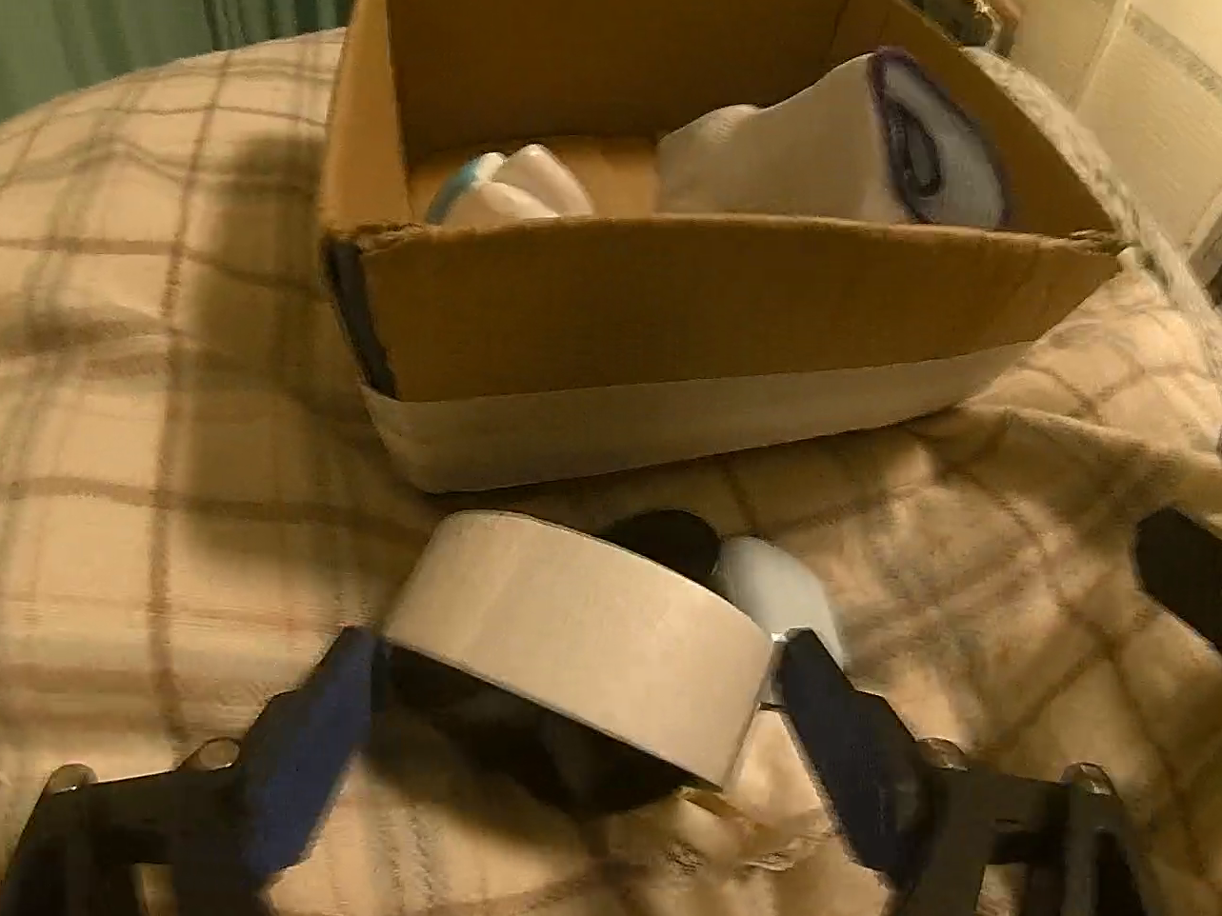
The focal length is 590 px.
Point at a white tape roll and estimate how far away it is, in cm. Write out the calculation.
Position in the image: (559, 617)
Edges: (553, 711), (626, 550)
Span in the image = sqrt((626 - 553)^2 + (711 - 550)^2) = 177 px
Physical span: about 2.9 cm
Distance from the camera = focal length * physical span / span in the image = 590 * 2.9 / 177 = 9.7 cm
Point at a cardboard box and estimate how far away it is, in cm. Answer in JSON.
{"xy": [628, 337], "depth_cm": 10.3}
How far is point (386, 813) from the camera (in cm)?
10.4
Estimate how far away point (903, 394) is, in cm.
15.4
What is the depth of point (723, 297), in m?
0.097
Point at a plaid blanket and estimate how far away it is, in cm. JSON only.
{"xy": [120, 496], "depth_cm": 10.7}
